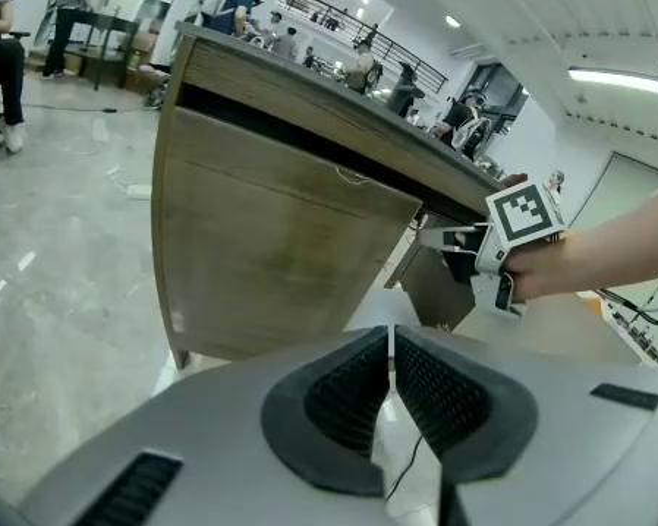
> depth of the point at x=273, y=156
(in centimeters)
26.1 centimeters
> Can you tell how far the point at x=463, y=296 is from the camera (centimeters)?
60.1 centimeters
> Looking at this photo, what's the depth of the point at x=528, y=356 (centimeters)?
6.0 centimeters
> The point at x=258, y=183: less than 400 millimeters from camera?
yes
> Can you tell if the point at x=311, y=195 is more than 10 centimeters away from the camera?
yes
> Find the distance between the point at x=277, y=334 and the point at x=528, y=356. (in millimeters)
498 millimeters
